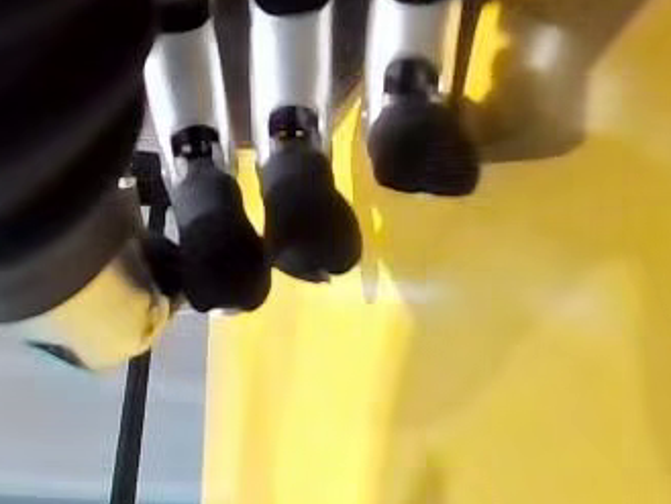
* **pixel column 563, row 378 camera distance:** 10 centimeters
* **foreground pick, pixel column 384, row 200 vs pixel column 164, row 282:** pixel column 164, row 282
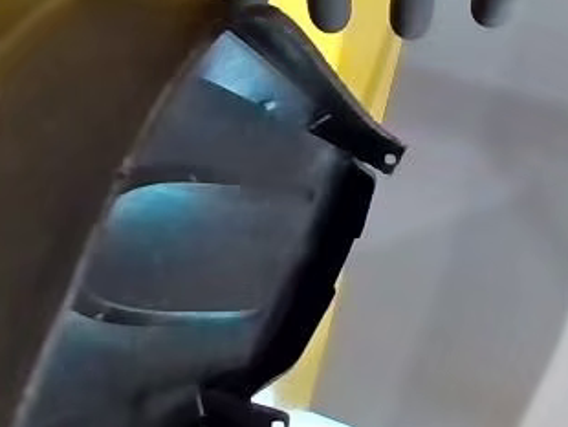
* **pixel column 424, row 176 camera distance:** 73 centimeters
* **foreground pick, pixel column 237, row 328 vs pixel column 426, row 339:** pixel column 237, row 328
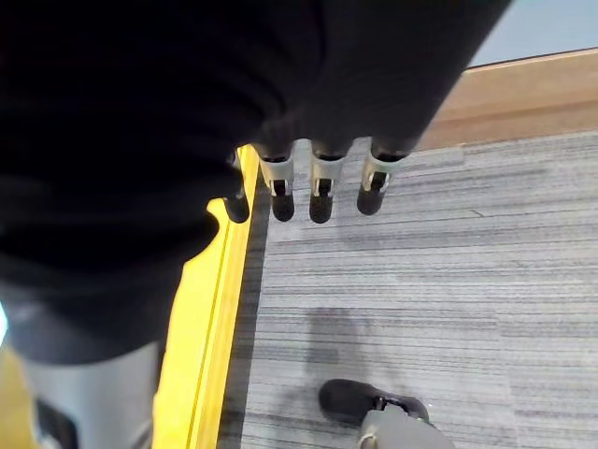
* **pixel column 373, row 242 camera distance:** 63 centimeters
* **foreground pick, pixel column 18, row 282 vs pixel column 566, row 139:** pixel column 18, row 282
